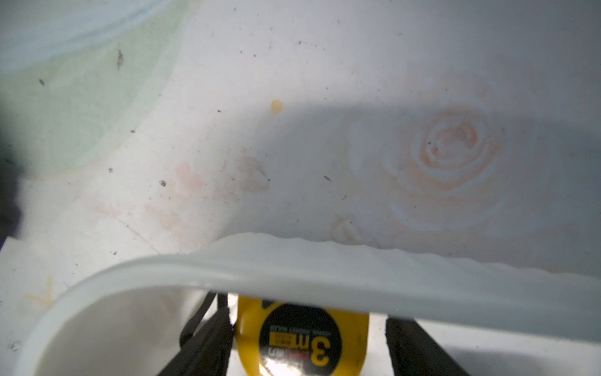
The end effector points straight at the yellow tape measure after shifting 0.4 cm to the left and 0.2 cm down.
